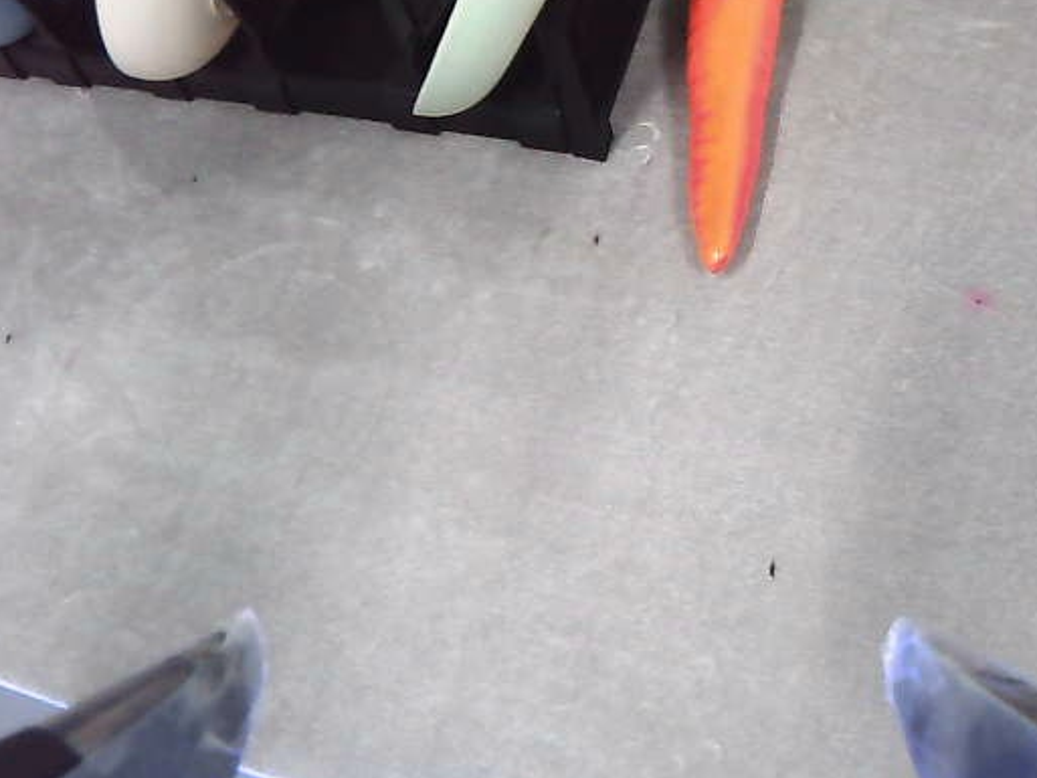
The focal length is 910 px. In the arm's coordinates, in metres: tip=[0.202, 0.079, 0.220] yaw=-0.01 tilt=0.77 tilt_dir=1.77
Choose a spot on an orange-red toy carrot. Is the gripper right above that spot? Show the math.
Orange-red toy carrot: pixel (734, 27)
Where the gripper would land: (688, 758)
Offset right in the image ≈ 0.031 m
Offset up in the image ≈ 0.284 m
Image right, in the arm's axes = (cos(yaw), sin(yaw)) = (cos(-0.01), sin(-0.01)) = (1.000, -0.010)
Image up, in the arm's axes = (-sin(yaw), cos(yaw)) = (0.010, 1.000)
Move = offset right × image right + offset up × image up = 0.031 × (1.000, -0.010) + 0.284 × (0.010, 1.000) = (0.034, 0.284) m
Target = tip + move = (0.202, 0.079) + (0.034, 0.284) = (0.236, 0.363) m
Distance to move = √(0.034² + 0.284²) = 0.286 m
Lined up (within 0.02 m)? 0.286 ≥ 0.02, so no
